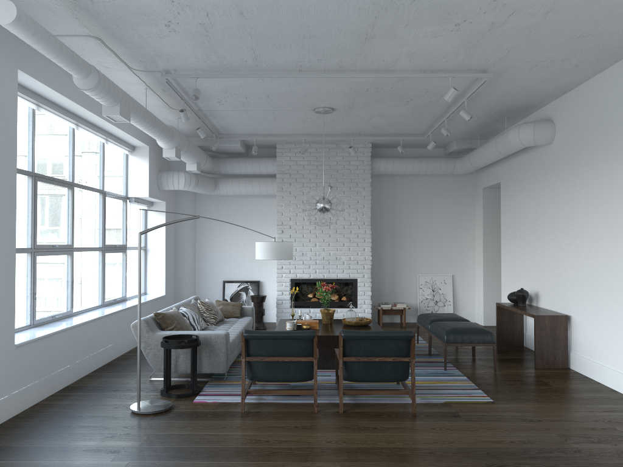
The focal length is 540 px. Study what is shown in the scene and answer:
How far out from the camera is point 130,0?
395 centimetres

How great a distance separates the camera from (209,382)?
5.58 metres

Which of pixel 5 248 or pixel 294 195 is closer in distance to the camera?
pixel 5 248

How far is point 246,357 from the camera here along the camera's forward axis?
468cm

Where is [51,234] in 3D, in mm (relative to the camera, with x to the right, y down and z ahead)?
(-14696, 52, 30487)

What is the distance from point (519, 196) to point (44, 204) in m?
27.9

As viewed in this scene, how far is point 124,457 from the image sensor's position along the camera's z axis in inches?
143

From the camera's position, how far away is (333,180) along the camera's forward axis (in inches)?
371

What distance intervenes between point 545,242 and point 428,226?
10.3 feet

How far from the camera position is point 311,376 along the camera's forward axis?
4765mm

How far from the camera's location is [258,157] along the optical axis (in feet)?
31.6

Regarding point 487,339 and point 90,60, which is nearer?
point 90,60

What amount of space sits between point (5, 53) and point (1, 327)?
2234 millimetres

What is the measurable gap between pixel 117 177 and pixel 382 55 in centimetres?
3208

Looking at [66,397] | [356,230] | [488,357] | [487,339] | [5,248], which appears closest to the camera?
[5,248]

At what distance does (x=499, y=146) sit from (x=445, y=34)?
10.5 feet

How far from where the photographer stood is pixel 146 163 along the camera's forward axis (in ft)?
27.0

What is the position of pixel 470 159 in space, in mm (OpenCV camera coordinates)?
(2592, -1204, 8789)

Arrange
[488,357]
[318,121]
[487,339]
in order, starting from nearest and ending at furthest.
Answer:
[487,339] < [488,357] < [318,121]

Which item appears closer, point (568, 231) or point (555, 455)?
point (555, 455)

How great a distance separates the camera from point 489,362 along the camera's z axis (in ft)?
21.6

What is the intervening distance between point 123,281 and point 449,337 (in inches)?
662

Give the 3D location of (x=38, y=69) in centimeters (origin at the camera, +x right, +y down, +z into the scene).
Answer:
(-250, -150, 493)
